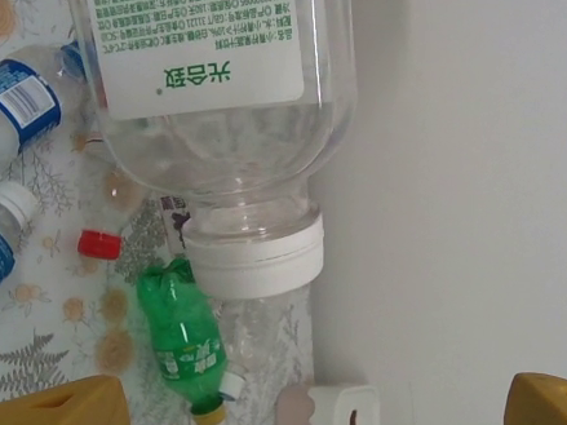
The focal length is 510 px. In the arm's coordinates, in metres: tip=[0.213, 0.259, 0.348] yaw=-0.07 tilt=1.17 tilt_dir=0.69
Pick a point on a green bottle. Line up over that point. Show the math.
Green bottle: at (187, 345)
Going straight down, the gripper lands: left of the picture
Error right in the picture ≈ 0.254 m
Error up in the picture ≈ 0.003 m
Picture right, in the arm's axes = (cos(yaw), sin(yaw)) = (cos(-0.07), sin(-0.07)) = (0.998, -0.070)
Picture up, in the arm's axes = (-sin(yaw), cos(yaw)) = (0.070, 0.998)
Move = error right * picture right + error up * picture up = 0.254 * (0.998, -0.070) + 0.003 * (0.070, 0.998) = (0.254, -0.015) m
Target = tip + move = (0.213, 0.259) + (0.254, -0.015) = (0.467, 0.244) m
Distance to move = sqrt(0.254^2 + (-0.015)^2) = 0.254 m
Already lined up (within 0.02 m)? 0.254 >= 0.02, so no
